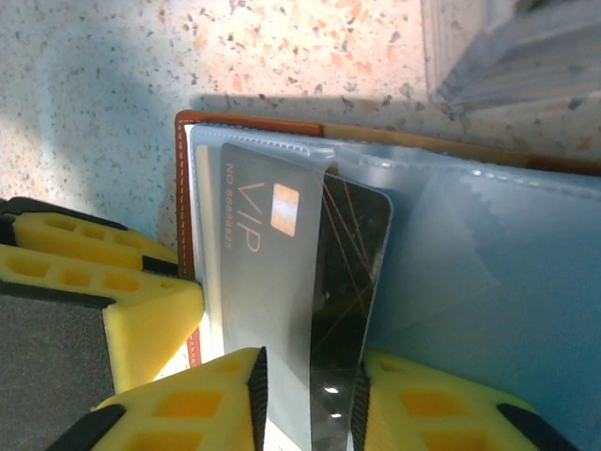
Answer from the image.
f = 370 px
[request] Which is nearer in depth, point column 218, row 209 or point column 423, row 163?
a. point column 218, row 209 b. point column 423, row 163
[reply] b.
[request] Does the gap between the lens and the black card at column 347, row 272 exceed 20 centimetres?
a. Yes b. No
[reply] b.
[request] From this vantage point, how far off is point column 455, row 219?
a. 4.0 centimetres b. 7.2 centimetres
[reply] b.
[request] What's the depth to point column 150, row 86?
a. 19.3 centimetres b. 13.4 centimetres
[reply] b.
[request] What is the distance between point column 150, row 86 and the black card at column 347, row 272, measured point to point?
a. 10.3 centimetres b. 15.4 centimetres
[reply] a.
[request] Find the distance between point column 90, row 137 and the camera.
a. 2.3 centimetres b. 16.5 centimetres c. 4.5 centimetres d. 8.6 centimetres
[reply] b.
